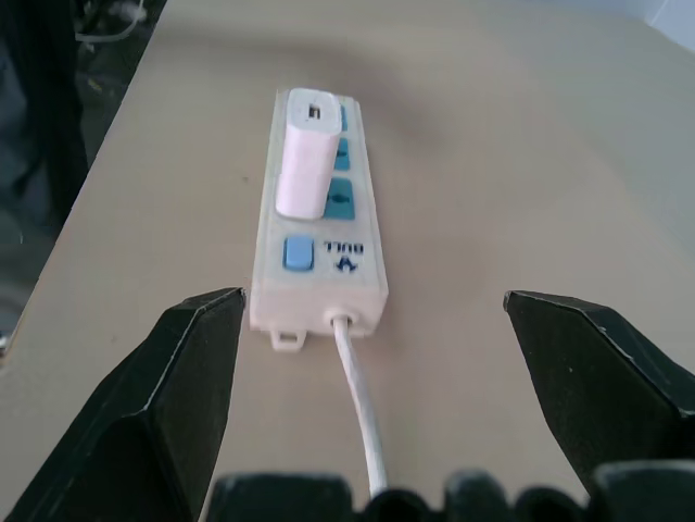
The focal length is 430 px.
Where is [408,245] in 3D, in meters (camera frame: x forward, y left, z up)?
(0.260, -0.041, 0.009)

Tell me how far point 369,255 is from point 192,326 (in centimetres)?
12.4

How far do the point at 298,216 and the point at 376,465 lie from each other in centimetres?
10.6

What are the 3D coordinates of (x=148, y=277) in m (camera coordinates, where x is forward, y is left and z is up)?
(0.207, 0.094, -0.008)

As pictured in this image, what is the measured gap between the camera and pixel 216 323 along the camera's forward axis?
0.081 meters

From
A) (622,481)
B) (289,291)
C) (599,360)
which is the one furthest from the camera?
(289,291)

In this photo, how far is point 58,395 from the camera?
0.162 meters

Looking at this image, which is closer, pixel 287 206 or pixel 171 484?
pixel 171 484

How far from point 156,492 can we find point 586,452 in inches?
2.78

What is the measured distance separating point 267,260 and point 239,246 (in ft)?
0.214

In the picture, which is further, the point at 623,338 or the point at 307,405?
the point at 307,405

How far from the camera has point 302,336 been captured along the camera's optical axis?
194mm

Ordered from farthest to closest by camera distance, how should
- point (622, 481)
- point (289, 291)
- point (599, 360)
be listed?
point (289, 291) → point (599, 360) → point (622, 481)

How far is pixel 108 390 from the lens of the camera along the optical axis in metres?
0.060

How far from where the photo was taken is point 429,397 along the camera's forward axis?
0.185 metres

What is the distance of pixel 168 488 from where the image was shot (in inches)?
2.45

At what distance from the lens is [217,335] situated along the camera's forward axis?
0.082 m

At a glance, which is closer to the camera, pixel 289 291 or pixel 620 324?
pixel 620 324

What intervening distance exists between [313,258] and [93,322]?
10.1 cm

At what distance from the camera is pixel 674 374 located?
2.46 inches

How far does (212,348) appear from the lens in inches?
3.10

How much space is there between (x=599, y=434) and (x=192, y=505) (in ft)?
0.219

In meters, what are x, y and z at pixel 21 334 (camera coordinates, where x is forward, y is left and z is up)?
(0.175, 0.133, -0.031)
